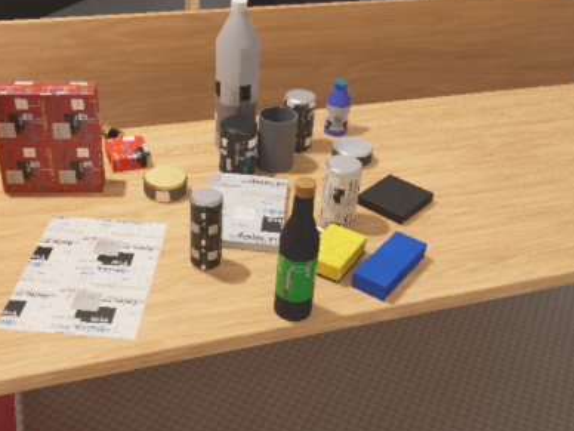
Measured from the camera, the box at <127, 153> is 55 in away.
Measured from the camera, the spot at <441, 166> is 59 in away.
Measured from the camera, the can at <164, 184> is 51 in away.
